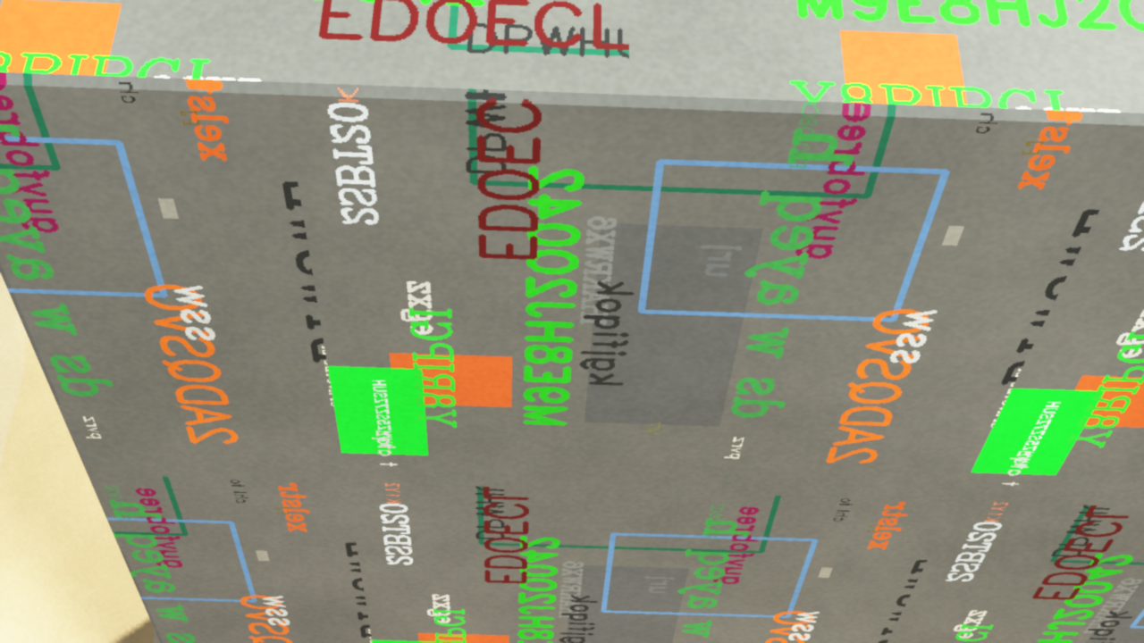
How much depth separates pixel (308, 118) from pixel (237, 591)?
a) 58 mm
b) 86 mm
b
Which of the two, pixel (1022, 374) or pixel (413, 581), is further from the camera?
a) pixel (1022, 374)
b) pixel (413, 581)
b
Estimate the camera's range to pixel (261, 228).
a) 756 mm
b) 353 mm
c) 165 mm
c
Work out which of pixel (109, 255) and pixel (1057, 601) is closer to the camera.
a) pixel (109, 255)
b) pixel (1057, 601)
a
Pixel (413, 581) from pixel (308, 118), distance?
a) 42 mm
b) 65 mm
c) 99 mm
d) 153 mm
c
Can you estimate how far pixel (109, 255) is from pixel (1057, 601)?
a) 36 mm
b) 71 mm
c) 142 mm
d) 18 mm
c
